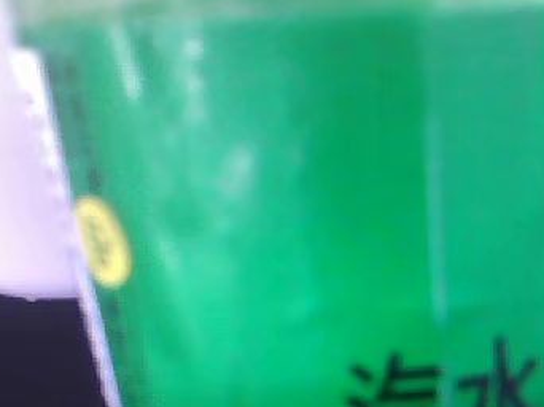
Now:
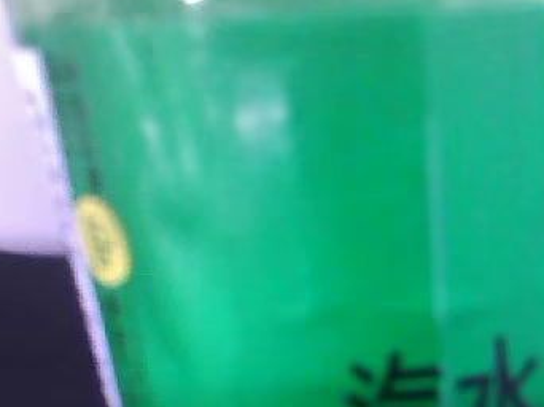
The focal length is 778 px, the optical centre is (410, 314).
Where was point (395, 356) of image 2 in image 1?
moved
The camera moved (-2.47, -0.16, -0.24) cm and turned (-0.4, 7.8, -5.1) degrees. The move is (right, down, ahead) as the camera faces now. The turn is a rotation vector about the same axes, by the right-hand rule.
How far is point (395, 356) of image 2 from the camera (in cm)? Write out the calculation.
In image 1: it moved, so can't triangulate
Estimated depth: about 5.8 cm
